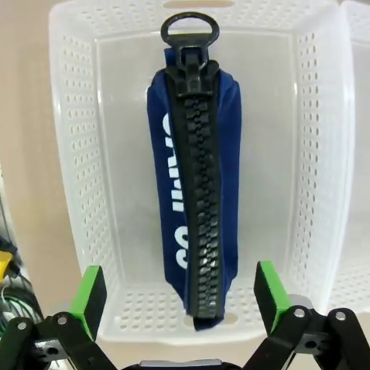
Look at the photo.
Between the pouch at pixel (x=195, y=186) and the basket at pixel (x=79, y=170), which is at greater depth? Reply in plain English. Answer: From the camera's viewpoint, the farther of the pouch at pixel (x=195, y=186) and the basket at pixel (x=79, y=170) is the basket.
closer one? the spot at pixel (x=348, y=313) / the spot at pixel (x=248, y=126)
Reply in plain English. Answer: Depth-wise, of the spot at pixel (x=348, y=313) and the spot at pixel (x=248, y=126), the nearer is the spot at pixel (x=348, y=313).
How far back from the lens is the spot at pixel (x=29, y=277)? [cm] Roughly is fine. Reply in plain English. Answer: The spot at pixel (x=29, y=277) sits 30 cm from the camera.
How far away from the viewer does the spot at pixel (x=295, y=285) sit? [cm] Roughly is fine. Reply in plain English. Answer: Along the camera's viewing axis, the spot at pixel (x=295, y=285) is 27 cm out.
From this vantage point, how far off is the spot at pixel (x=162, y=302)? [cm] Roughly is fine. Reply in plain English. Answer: By my estimate, the spot at pixel (x=162, y=302) is 27 cm from the camera.
